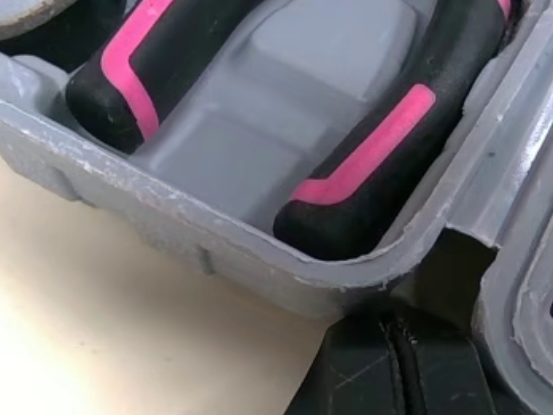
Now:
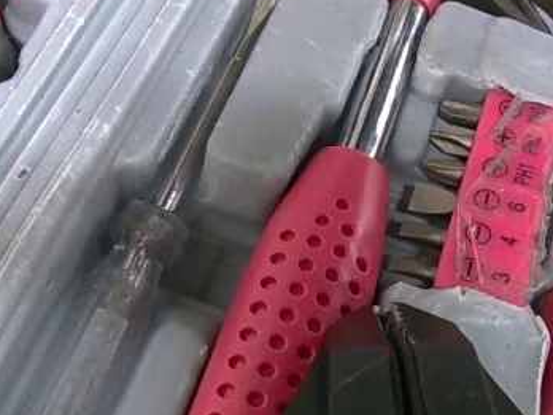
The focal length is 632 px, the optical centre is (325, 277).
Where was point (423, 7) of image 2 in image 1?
out of view
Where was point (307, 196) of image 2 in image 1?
out of view
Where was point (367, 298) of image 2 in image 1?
out of view
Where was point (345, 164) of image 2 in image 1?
out of view
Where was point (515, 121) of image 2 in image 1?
out of view
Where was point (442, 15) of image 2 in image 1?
out of view
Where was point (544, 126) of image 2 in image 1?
out of view
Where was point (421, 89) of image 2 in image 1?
out of view
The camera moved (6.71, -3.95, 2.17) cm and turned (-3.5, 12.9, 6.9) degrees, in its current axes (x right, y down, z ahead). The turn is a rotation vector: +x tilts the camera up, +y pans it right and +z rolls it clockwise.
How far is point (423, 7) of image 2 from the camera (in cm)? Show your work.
Same point in image 1: out of view, so can't triangulate
Estimated depth: about 13.2 cm
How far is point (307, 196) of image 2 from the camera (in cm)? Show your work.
Same point in image 1: out of view, so can't triangulate
Estimated depth: about 10.5 cm
